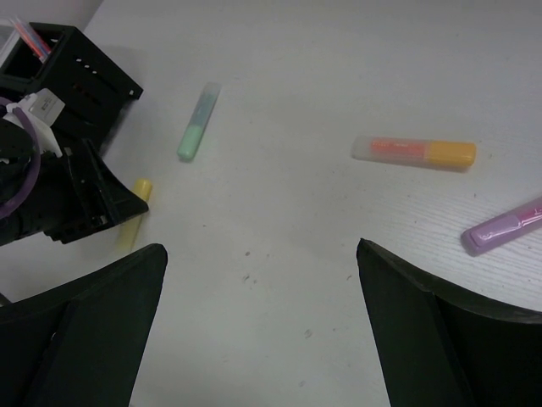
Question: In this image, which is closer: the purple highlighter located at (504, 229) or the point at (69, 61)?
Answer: The purple highlighter located at (504, 229).

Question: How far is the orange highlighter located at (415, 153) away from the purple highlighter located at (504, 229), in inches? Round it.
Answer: 4 in.

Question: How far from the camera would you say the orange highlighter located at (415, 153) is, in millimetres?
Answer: 339 mm.

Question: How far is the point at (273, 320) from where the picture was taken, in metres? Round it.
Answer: 0.35 m.

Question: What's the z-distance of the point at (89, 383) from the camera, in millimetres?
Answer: 88 mm.

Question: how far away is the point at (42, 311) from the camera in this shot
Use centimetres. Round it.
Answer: 7 cm.

